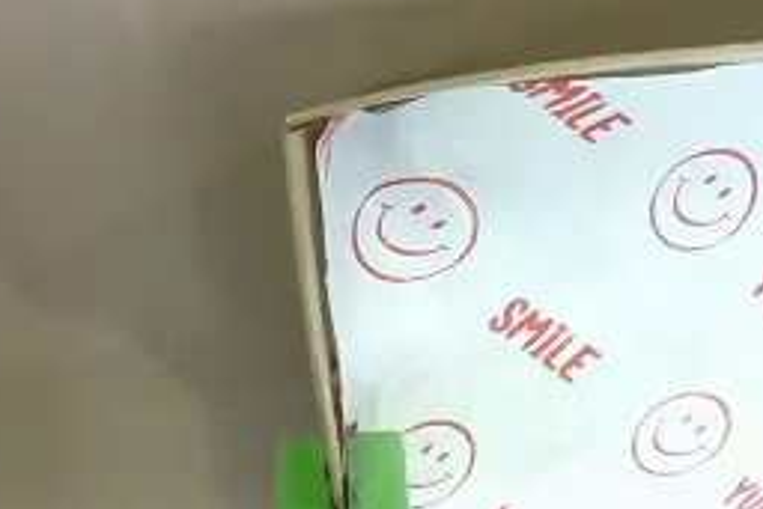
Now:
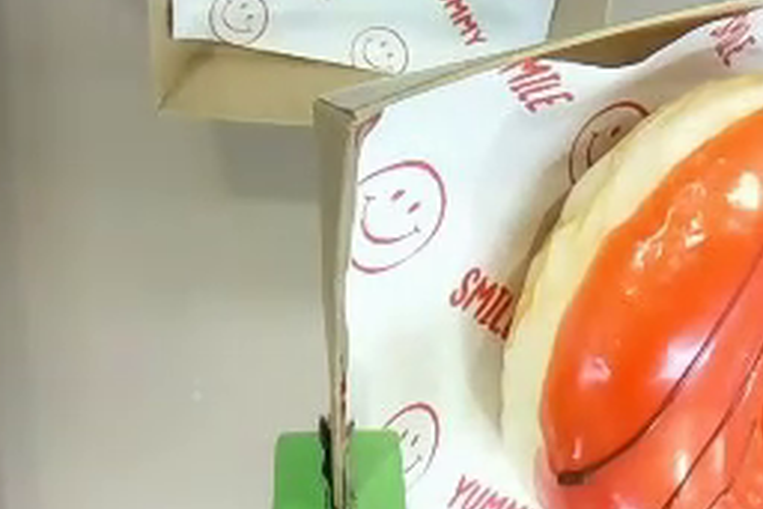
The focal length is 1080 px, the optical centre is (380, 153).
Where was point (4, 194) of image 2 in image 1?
out of view
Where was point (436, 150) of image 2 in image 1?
moved
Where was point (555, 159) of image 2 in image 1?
moved
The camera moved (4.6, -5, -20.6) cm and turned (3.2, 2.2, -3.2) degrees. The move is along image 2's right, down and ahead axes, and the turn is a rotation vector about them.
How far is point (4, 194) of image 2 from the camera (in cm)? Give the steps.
In image 1: out of view, so can't triangulate
Depth ≈ 33.4 cm
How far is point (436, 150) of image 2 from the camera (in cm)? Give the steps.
In image 1: it moved, so can't triangulate
Depth ≈ 14.8 cm
